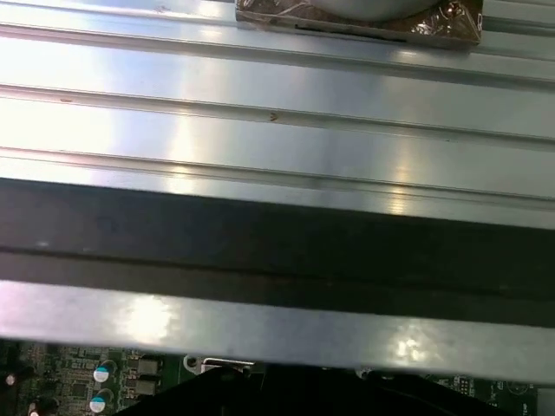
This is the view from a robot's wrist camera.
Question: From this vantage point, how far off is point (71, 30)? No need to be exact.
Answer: ~22 cm

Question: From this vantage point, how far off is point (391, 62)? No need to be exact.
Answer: ~23 cm

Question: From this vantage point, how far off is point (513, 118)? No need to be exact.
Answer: ~22 cm

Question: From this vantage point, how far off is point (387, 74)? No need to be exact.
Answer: ~23 cm

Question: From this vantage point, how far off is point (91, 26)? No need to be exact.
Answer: ~22 cm

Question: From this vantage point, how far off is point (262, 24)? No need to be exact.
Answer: ~22 cm

